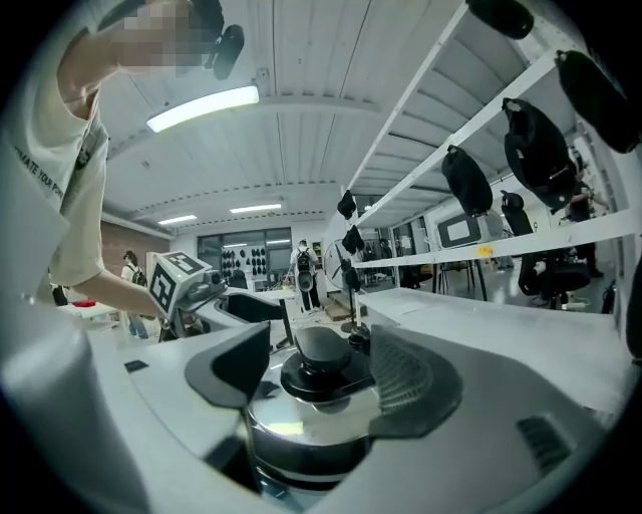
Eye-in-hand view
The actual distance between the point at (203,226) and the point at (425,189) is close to 582 cm.
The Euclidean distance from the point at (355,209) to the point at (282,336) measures 210 cm.
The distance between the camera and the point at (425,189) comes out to 80 cm.
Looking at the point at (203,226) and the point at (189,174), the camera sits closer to the point at (189,174).
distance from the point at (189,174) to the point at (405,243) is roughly 677 cm
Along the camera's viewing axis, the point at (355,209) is 154 cm out.
